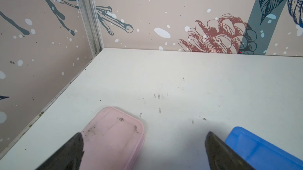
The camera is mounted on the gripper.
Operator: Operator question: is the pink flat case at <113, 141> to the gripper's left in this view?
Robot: Yes.
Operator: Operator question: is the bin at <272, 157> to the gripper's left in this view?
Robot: No.
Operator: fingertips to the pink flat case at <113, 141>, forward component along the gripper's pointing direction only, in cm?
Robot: ~5.1 cm.
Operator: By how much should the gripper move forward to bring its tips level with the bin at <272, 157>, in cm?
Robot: ~1.8 cm.
